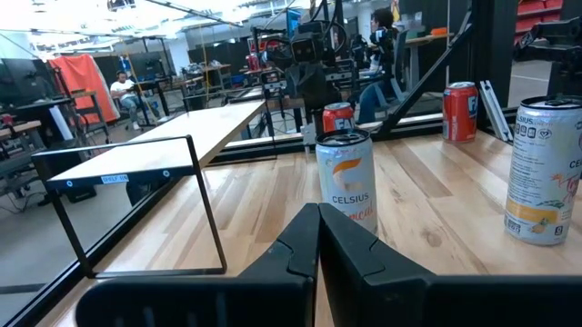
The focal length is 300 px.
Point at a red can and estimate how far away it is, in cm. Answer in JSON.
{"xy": [461, 94], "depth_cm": 62.2}
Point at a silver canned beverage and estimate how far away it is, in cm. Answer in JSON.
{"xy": [344, 144], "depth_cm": 28.1}
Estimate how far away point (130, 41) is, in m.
3.970
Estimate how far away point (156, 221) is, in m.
0.530
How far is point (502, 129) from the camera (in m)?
0.627
